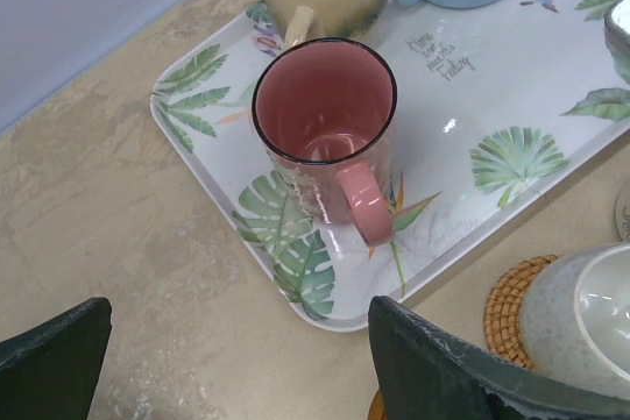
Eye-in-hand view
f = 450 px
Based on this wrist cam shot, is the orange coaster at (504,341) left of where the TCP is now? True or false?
False.
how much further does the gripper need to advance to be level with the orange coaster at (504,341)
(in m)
0.073 metres.
